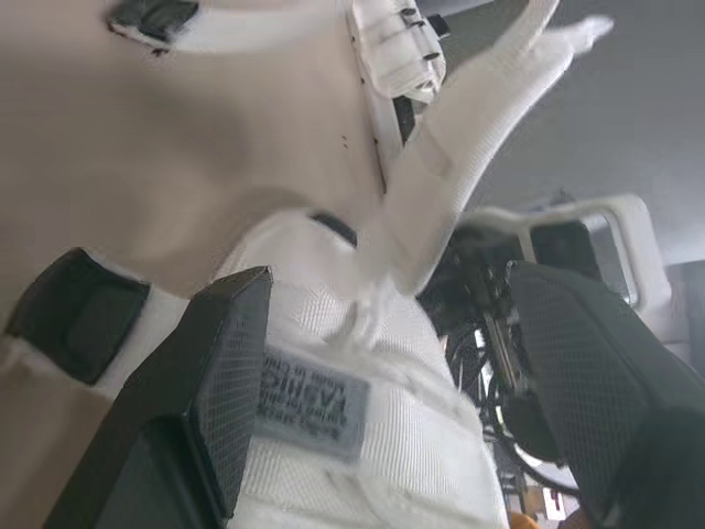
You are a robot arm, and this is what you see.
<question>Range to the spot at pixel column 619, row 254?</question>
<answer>Around 17.5 cm.</answer>
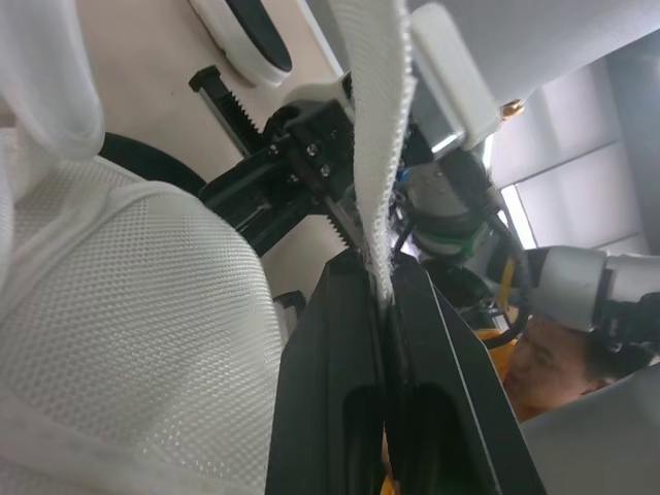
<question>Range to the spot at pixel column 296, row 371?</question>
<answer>Around 6.0 cm.</answer>
